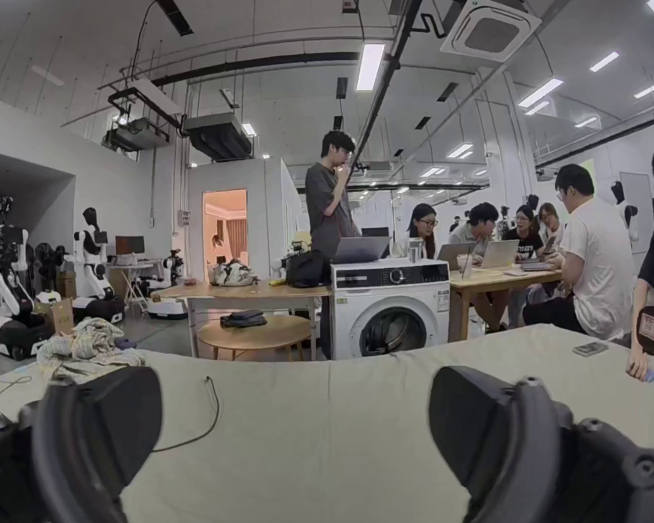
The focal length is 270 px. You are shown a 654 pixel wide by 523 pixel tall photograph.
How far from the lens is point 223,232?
6.35m

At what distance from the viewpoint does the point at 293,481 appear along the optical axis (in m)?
0.35

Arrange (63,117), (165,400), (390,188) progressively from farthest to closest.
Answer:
(390,188)
(63,117)
(165,400)

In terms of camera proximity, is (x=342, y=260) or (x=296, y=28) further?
(x=296, y=28)

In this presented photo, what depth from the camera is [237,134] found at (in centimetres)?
489.0

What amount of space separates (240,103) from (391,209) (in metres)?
5.23

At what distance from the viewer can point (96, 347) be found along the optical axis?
0.62 m

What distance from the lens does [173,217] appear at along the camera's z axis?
5.35m

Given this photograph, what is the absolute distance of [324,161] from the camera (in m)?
1.91

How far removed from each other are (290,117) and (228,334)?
724.9 centimetres

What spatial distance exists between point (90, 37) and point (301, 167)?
6253mm

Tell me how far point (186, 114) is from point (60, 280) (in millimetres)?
4375

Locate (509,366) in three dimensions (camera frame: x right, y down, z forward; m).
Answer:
(0.551, 0.319, 0.677)

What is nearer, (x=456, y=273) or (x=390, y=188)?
(x=456, y=273)

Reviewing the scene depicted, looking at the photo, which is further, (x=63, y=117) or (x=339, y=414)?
(x=63, y=117)

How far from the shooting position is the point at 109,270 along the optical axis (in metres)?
3.46

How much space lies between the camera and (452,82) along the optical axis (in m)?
5.86

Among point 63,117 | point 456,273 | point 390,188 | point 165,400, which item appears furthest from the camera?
point 390,188

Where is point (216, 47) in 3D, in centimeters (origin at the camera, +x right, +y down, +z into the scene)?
(-200.0, -408.2, 384.3)

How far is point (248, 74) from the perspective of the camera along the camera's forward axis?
17.102ft

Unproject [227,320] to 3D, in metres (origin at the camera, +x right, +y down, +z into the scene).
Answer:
(-0.702, 0.431, 1.858)

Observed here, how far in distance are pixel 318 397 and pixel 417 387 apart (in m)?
0.26

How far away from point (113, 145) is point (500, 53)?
7.12 meters
